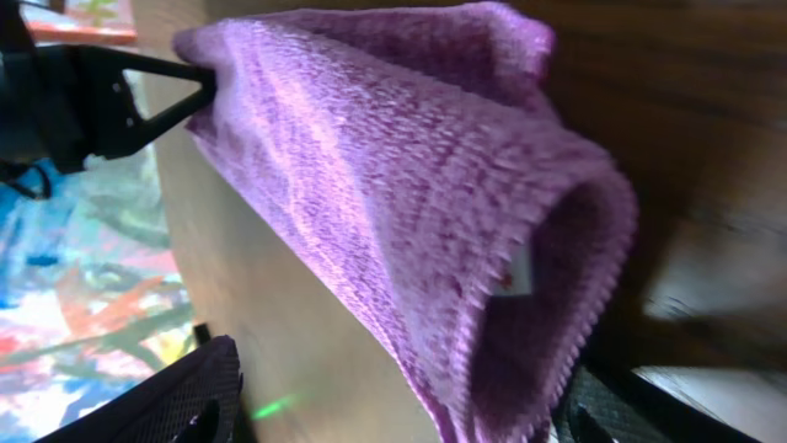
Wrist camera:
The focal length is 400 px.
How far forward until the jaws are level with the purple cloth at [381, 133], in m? 0.006
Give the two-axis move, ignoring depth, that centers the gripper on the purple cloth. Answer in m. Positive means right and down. (-0.001, -0.054)
